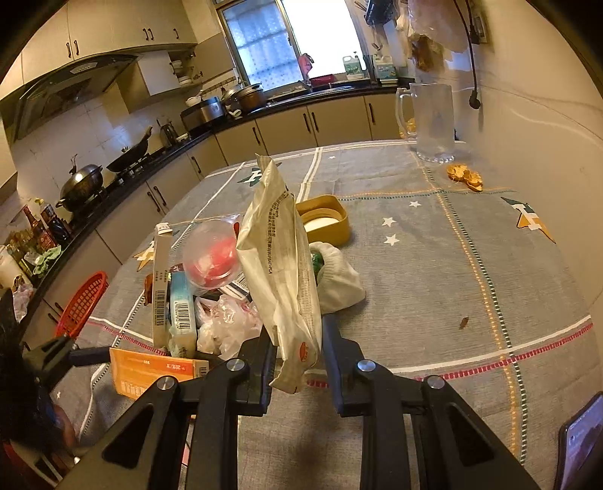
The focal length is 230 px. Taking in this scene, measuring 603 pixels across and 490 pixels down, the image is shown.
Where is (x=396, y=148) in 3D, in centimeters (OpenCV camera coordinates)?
(21.0, -23.7, 41.7)

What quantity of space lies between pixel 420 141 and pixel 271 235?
0.408 meters

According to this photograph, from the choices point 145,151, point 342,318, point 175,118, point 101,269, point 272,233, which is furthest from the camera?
point 175,118

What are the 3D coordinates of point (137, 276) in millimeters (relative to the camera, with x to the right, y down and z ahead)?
(-267, 28, 319)

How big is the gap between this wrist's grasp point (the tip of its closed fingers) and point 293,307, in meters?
0.030

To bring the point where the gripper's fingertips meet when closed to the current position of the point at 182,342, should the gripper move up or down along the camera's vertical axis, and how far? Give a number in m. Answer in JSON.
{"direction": "down", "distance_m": 0.028}

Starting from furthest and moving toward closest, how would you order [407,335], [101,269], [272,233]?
[101,269], [407,335], [272,233]

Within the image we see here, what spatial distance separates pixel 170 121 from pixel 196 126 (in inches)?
19.97

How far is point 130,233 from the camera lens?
890 millimetres

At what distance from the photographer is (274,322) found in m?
0.093

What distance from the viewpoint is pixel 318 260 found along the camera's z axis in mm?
176

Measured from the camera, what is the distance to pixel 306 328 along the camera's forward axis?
0.103m

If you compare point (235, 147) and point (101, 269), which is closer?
point (101, 269)

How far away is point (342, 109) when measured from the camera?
3.898 ft

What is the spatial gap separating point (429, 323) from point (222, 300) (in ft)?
0.557

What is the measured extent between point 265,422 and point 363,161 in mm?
428

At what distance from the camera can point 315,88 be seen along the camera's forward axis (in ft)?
4.757

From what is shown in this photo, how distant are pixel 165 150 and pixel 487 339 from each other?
2058 millimetres

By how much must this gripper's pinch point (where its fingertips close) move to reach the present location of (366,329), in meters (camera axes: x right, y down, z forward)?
(0.053, 0.018, 0.040)

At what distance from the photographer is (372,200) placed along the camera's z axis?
0.295 meters

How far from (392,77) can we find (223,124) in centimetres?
131.7

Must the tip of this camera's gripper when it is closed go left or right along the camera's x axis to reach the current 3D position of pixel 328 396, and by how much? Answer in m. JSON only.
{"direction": "right", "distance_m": 0.021}

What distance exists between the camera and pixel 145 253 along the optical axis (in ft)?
1.212

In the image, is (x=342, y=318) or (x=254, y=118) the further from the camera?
(x=254, y=118)

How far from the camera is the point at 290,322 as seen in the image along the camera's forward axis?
9.5 centimetres

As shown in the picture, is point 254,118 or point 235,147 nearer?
point 254,118

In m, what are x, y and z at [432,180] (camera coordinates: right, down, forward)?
(0.207, -0.122, 0.296)
